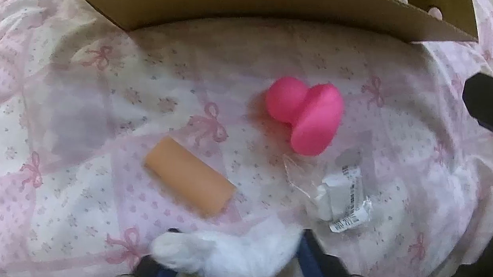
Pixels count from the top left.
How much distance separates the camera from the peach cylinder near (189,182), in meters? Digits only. 0.126
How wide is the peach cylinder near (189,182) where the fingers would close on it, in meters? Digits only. 0.024
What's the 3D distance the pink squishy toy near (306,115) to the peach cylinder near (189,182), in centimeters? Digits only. 6.9
